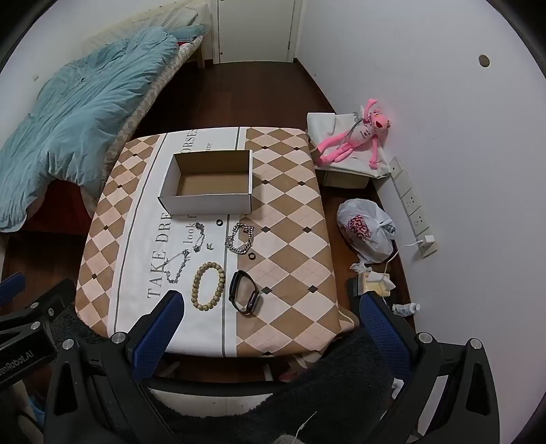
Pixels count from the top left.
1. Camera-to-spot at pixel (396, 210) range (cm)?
~80.4 cm
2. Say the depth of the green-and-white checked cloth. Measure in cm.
I can't see the green-and-white checked cloth here.
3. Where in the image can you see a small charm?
(209, 246)
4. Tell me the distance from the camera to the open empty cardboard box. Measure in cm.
~45.3 cm
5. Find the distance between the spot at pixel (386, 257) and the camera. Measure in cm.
~80.5 cm
